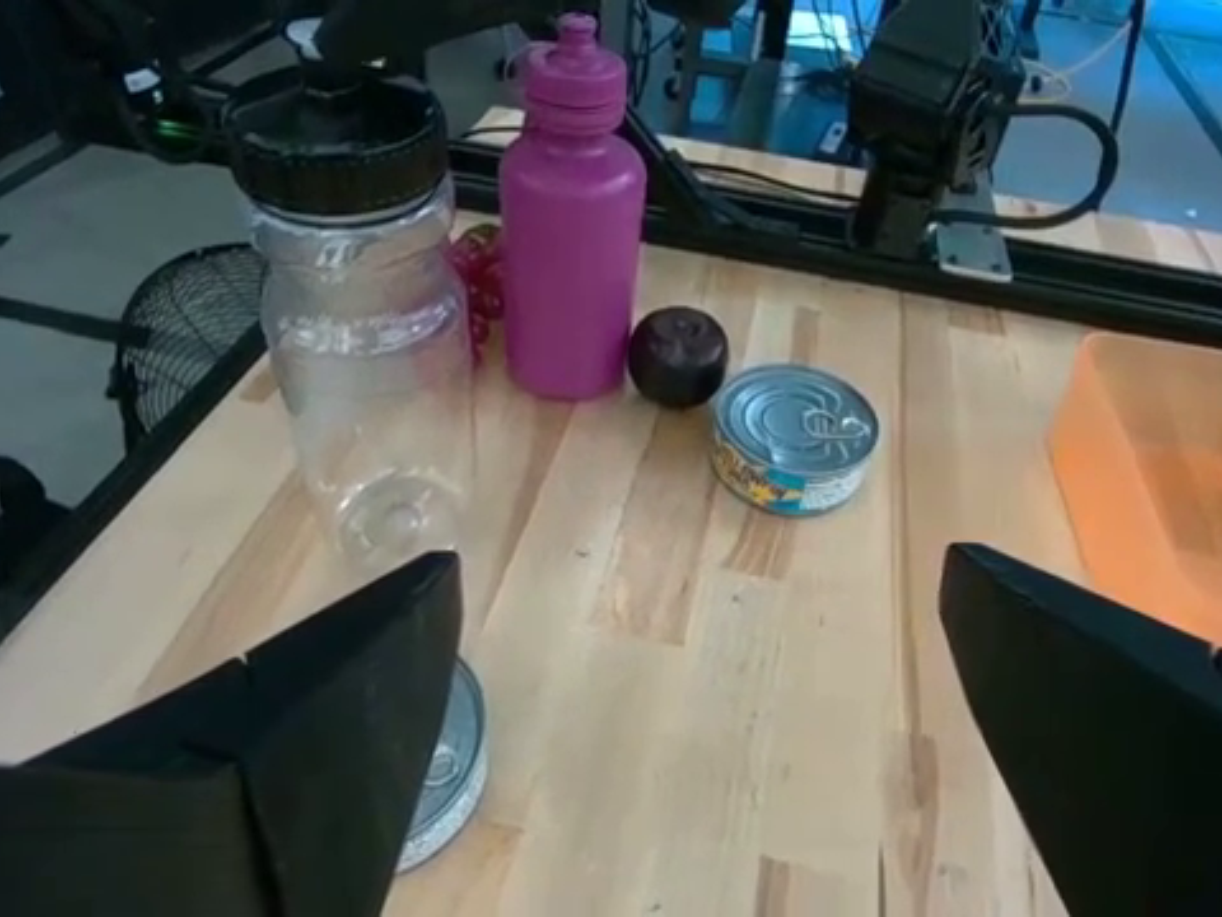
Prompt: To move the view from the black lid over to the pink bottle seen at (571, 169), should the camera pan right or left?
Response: right

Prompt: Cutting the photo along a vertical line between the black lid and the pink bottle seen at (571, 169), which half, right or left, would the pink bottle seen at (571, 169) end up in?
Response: right

